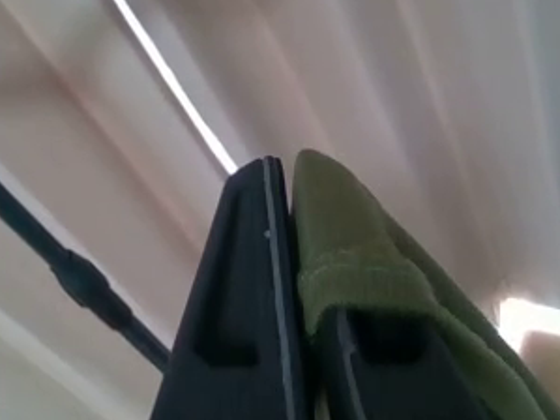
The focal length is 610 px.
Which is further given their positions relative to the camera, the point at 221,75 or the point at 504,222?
the point at 504,222

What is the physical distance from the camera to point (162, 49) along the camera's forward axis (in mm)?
615

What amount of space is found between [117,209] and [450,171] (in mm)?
434

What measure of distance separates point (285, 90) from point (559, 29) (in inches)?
12.30

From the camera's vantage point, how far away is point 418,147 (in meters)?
0.778

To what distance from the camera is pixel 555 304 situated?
1.053 metres

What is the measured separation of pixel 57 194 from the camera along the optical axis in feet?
2.327

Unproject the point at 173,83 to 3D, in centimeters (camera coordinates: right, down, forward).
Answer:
(-11.3, -13.4, 64.1)

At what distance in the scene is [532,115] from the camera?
0.762 m

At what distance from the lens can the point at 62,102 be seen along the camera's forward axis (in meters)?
0.666

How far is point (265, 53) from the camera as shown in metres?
0.664

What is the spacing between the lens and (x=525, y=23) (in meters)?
0.681

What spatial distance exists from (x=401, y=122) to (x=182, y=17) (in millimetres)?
296

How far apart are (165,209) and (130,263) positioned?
90mm

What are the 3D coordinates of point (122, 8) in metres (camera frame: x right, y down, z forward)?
(-0.151, -0.194, 0.580)

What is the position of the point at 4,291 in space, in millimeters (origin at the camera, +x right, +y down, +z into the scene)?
(-375, 111, 811)

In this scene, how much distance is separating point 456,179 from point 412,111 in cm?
13.6

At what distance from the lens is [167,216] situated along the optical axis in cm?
80.8

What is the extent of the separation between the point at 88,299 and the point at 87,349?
1.546 feet
